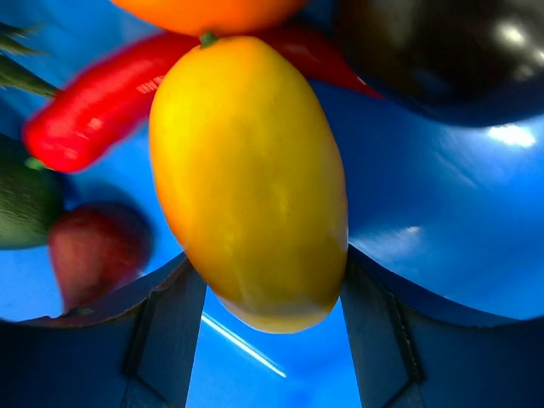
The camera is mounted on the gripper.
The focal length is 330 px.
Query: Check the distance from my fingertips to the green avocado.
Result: 128 millimeters
